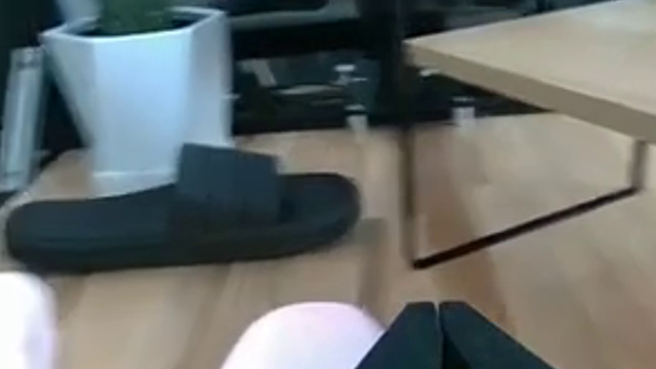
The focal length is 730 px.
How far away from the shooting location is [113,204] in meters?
0.54

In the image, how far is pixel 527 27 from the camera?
16.65 inches

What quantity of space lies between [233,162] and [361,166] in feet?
0.52

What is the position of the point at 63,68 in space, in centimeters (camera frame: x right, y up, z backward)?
(-21.3, 9.4, -60.9)

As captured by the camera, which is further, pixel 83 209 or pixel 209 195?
pixel 83 209

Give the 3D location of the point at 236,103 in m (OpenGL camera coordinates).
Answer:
(-0.092, 0.082, -0.758)

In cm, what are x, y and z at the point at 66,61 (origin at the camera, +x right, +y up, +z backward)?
(-20.9, 9.8, -60.0)

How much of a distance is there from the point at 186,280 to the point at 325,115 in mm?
306

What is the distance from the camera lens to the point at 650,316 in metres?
0.39

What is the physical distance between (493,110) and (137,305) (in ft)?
1.39

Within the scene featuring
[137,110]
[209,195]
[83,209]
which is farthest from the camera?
[137,110]

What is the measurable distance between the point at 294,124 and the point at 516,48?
0.39m

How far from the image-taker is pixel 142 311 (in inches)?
17.94

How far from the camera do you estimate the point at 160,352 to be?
1.359 feet

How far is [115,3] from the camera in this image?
0.60 meters

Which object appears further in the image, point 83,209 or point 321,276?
point 83,209

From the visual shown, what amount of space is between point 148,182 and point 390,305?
27.9 centimetres

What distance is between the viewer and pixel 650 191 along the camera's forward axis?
20.90 inches

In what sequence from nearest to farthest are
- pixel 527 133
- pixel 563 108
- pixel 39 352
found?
pixel 563 108
pixel 39 352
pixel 527 133

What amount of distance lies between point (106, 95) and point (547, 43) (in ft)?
1.18

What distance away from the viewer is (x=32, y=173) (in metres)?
0.71

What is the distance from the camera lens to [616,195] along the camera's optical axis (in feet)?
1.74

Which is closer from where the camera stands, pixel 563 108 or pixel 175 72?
pixel 563 108
